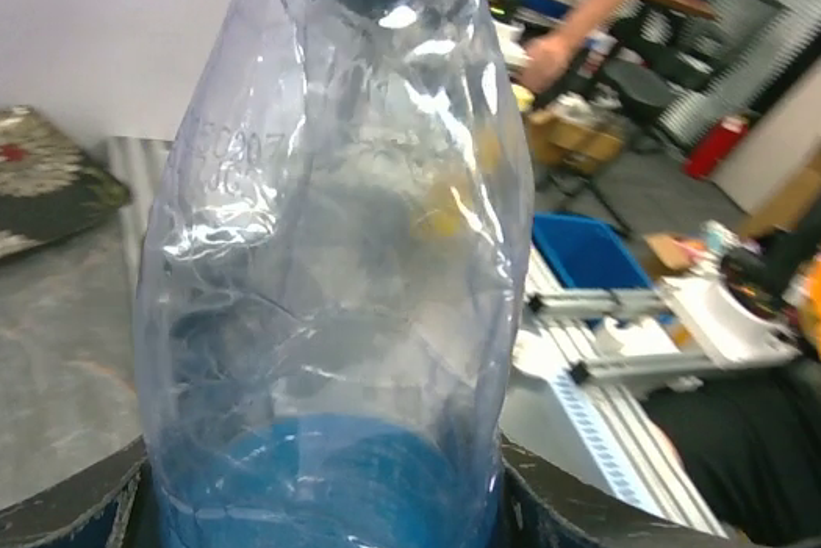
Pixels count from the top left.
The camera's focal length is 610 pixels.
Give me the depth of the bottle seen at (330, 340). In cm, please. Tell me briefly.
Approximately 7.6 centimetres.
